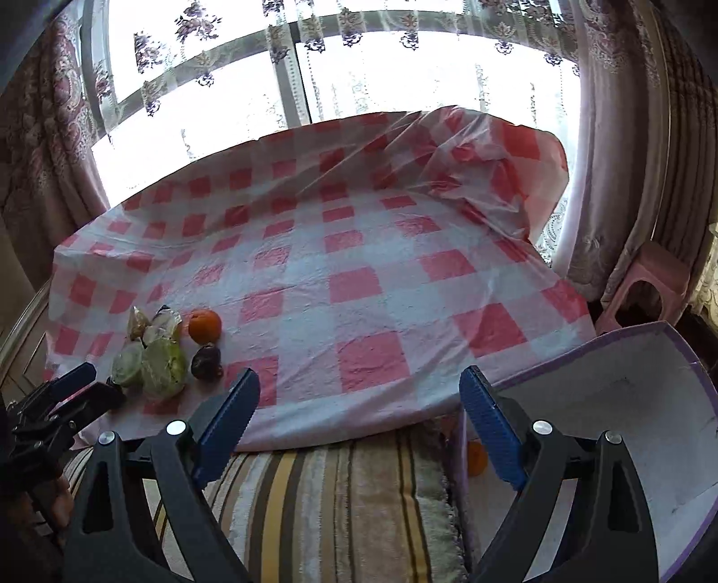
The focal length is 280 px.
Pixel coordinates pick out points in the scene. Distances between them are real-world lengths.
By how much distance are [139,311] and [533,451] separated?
1.313ft

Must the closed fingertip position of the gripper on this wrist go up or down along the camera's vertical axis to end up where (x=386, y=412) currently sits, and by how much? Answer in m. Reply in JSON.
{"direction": "down", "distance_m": 0.049}

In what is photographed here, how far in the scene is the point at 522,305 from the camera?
0.806ft

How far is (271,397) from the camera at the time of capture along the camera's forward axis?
0.216 metres

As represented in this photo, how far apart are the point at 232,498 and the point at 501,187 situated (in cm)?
44.3

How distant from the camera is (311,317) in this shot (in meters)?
0.284

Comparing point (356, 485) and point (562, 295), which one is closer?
point (356, 485)

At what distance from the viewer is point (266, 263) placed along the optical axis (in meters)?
0.387

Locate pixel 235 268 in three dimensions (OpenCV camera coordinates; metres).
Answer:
(-0.194, -0.045, 0.396)

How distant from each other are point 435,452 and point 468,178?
1.289 ft

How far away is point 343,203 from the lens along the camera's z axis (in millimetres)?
521

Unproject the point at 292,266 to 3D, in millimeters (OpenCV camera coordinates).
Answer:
(-94, -43, 370)

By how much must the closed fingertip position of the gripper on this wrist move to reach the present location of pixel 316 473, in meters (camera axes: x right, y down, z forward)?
(-0.032, 0.086, 0.032)

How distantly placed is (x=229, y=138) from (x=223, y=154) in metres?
0.136

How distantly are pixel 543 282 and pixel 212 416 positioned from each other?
32.3cm

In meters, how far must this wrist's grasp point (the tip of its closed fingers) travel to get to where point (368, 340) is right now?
0.119

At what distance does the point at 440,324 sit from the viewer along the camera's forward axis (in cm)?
24.9

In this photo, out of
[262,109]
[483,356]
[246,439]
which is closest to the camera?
[246,439]

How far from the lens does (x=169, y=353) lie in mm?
215

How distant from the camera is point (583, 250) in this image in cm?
79.3

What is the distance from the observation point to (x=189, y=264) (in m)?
0.450

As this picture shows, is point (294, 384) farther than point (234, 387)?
Yes

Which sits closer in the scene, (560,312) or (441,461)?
(441,461)

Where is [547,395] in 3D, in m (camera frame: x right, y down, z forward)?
(0.189, 0.100, 0.221)

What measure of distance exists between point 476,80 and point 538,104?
0.239 m

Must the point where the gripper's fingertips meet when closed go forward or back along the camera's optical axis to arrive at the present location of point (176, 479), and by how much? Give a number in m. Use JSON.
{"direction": "back", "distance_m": 0.085}

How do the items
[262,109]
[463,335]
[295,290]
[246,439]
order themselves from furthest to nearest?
1. [262,109]
2. [295,290]
3. [463,335]
4. [246,439]
